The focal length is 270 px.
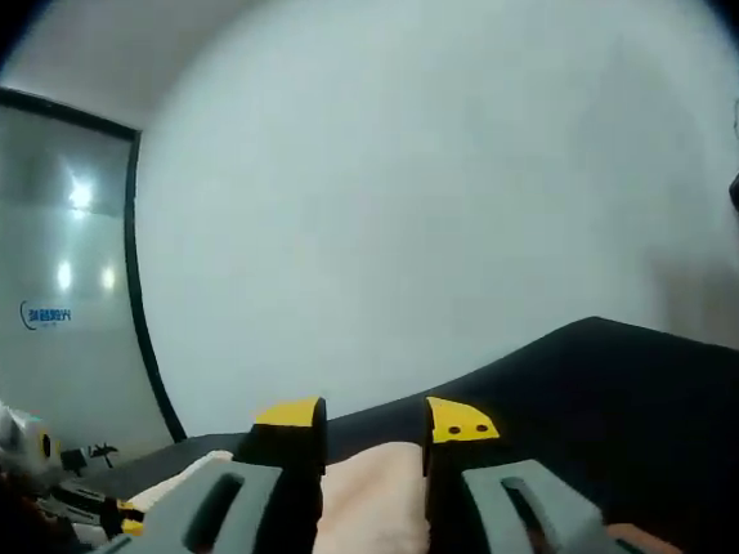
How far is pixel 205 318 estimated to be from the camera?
623mm

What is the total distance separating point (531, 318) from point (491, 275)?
0.109 m

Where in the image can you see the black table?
(637, 403)

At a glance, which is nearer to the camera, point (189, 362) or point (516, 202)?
point (516, 202)

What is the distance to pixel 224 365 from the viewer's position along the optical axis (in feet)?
1.979

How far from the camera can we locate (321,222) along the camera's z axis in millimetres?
530

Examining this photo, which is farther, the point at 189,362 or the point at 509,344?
the point at 189,362

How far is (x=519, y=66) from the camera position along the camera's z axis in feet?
1.313

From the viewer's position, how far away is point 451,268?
457 millimetres

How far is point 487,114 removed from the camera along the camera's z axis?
432mm

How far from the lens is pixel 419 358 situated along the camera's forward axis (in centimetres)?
47.1

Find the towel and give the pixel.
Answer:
[370, 508]

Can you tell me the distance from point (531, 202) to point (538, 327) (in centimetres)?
22.4

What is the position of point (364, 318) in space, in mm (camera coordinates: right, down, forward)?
(-9, 77, 501)

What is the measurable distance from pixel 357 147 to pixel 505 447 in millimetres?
552

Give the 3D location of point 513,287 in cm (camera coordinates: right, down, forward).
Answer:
(24.8, 1.9, 42.5)

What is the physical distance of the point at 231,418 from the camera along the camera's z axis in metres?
0.603

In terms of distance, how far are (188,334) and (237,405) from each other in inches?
9.78

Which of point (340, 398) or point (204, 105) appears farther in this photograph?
point (204, 105)
